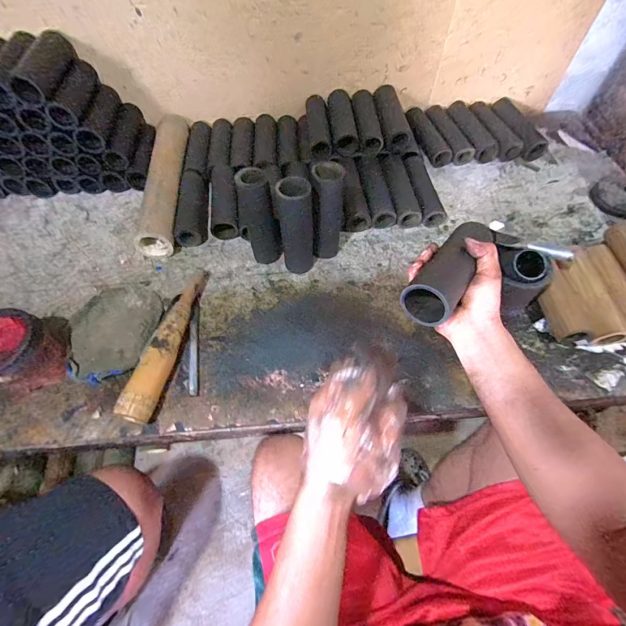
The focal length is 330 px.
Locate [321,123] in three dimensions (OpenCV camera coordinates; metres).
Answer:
(0.021, -0.443, 0.763)

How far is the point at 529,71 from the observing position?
0.78m

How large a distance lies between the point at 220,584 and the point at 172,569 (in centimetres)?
12.9

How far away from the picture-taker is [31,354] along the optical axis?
503mm

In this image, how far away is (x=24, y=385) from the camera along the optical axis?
0.50m

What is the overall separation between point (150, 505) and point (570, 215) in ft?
3.31

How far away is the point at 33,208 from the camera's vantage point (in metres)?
0.74

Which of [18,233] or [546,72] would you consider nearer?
[18,233]

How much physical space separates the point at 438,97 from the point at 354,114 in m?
0.24

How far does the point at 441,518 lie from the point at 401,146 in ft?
2.40

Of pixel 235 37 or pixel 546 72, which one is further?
pixel 546 72

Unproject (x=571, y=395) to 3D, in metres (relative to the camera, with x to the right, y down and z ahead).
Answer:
(0.412, 0.132, 0.519)

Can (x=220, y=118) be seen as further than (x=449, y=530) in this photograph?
Yes

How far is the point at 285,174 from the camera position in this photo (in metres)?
0.72

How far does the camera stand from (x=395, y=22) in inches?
26.83

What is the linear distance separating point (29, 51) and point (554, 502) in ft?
3.27

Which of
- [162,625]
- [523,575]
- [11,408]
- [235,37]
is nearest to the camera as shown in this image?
[523,575]

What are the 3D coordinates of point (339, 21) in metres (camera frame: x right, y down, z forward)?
(0.056, -0.604, 0.676)

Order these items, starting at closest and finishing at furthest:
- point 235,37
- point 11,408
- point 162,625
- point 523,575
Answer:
1. point 523,575
2. point 11,408
3. point 235,37
4. point 162,625

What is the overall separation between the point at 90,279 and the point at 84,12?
51.9 centimetres

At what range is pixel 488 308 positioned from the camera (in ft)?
1.22

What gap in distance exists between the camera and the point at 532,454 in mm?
338

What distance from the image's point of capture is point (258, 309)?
1.972ft
